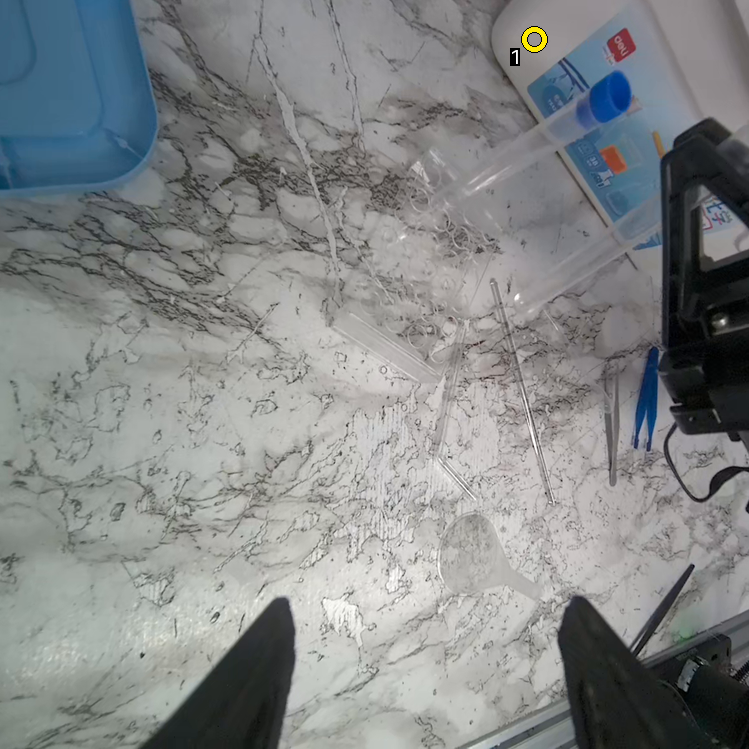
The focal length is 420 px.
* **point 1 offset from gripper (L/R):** right by 3.4 inches
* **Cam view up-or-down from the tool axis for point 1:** up
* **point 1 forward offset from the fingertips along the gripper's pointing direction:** 12.8 inches
